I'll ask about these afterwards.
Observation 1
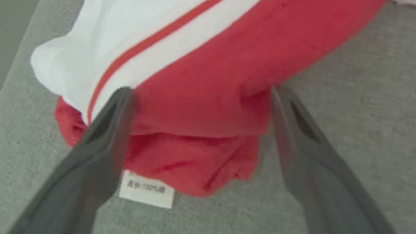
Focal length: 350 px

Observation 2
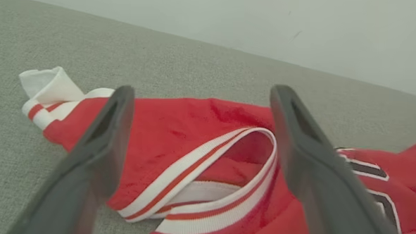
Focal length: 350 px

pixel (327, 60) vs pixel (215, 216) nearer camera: pixel (215, 216)
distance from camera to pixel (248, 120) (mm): 238
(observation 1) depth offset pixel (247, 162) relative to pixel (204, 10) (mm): 22
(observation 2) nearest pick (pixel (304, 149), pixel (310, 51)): pixel (304, 149)
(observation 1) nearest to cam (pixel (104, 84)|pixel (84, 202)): pixel (84, 202)
